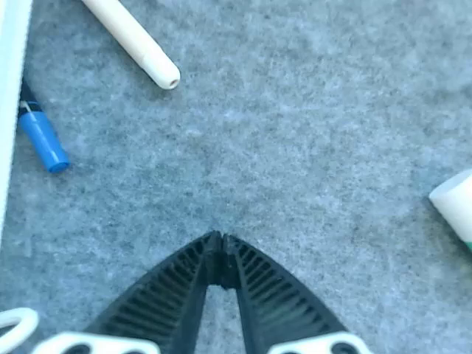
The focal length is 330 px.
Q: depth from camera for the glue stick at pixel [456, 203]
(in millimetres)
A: About 127 mm.
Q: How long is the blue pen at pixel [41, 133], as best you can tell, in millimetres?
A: It's about 34 mm long.
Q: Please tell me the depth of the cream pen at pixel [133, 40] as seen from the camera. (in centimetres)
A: The depth is 14.0 cm.
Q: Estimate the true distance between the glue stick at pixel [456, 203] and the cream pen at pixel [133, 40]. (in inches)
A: roughly 5.7 in
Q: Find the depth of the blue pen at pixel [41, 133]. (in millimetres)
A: It's 133 mm away.
